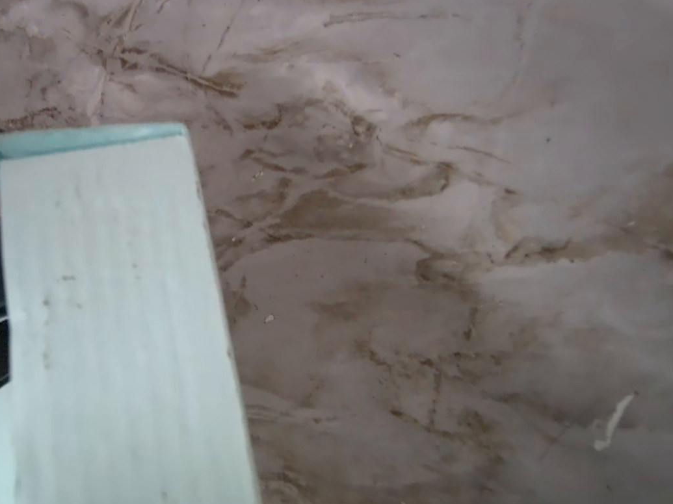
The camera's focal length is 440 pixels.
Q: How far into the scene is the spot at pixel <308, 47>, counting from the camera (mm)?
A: Roughly 204 millimetres.
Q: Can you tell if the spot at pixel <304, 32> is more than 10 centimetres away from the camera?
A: Yes
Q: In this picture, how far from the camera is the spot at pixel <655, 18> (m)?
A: Estimated at 0.185 metres.
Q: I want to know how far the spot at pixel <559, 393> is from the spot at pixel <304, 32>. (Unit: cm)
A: Around 16.6 centimetres.
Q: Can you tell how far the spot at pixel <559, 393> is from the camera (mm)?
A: 151 millimetres.
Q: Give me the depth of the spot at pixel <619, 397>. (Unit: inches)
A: The depth is 5.9 inches.
